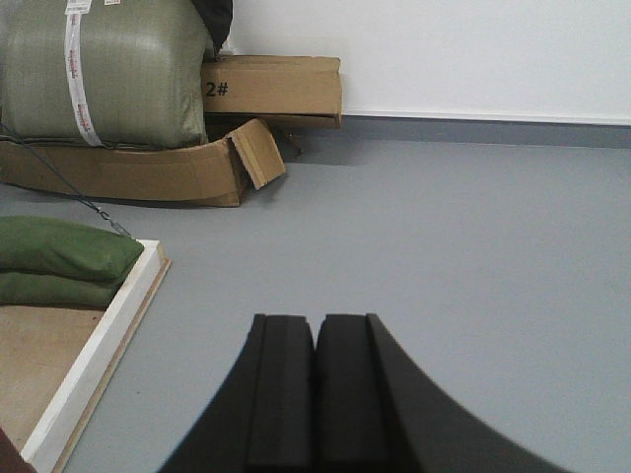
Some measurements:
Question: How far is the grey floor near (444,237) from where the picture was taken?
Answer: Roughly 62.6 inches from the viewpoint.

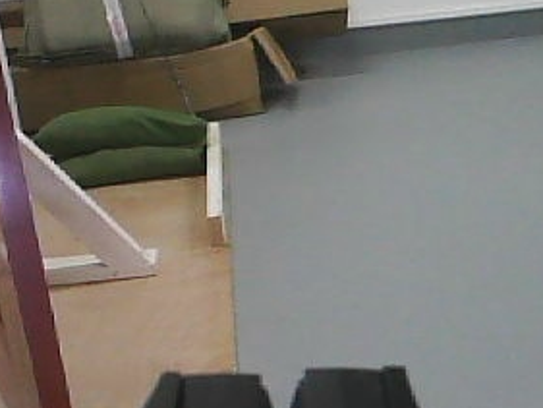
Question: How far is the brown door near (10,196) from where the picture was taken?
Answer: Roughly 44.6 inches from the viewpoint.

